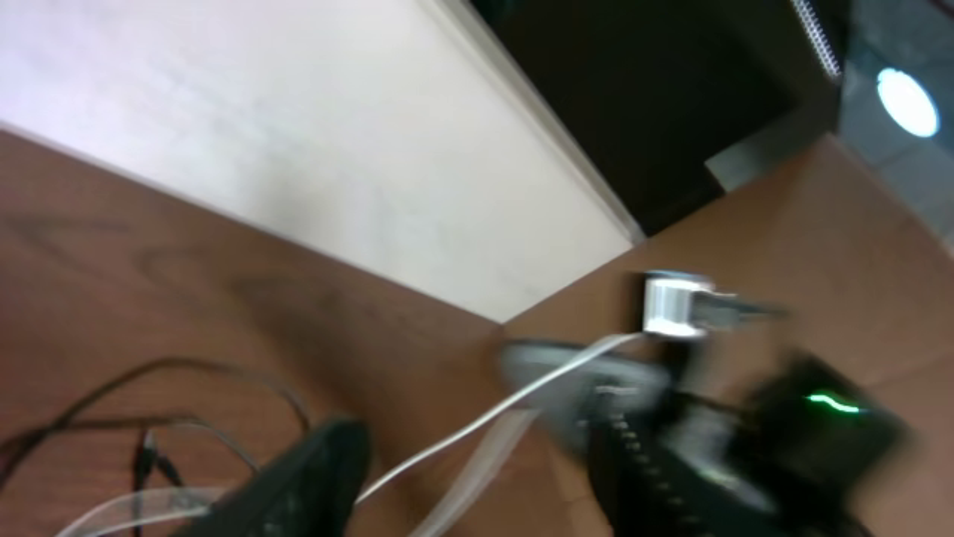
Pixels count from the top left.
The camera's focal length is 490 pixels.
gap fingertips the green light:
25.9 cm.
